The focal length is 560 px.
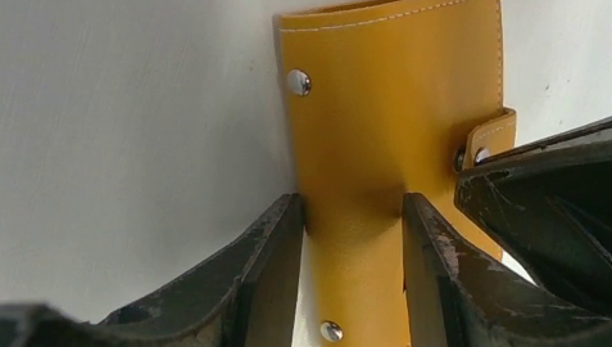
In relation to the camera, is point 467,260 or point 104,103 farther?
point 104,103

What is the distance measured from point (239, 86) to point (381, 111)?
3.6 centimetres

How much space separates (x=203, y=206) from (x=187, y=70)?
33 mm

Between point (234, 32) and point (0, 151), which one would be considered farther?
point (234, 32)

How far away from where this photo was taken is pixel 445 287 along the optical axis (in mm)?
84

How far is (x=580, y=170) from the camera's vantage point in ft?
0.37

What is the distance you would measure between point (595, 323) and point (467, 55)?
10.4 cm

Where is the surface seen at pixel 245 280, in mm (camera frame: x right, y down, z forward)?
(-9, 17, 89)

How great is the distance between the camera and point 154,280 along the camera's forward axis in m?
0.14

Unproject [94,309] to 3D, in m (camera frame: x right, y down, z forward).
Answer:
(-0.047, 0.030, 0.130)

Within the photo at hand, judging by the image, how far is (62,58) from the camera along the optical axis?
4.45 inches

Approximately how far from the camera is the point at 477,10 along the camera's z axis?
5.99 inches

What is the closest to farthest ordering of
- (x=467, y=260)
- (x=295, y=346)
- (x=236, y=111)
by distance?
1. (x=467, y=260)
2. (x=236, y=111)
3. (x=295, y=346)

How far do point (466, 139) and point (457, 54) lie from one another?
2.6cm

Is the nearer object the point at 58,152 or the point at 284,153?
the point at 58,152

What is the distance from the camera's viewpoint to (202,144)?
13.5 cm

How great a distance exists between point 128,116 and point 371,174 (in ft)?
0.20

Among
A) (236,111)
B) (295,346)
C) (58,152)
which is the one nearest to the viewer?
(58,152)

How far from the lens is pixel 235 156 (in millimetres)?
141

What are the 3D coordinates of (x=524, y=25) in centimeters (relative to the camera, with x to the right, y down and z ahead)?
(8.1, -5.5, 19.7)

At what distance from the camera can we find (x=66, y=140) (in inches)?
4.62

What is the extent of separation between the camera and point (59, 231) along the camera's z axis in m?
0.12

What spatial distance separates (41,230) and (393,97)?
85 millimetres
